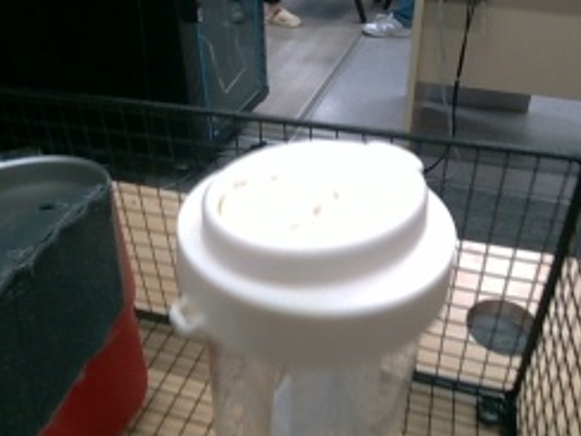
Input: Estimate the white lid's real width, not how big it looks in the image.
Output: Just about 7.7 cm.
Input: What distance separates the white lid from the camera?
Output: Depth: 13.5 cm.
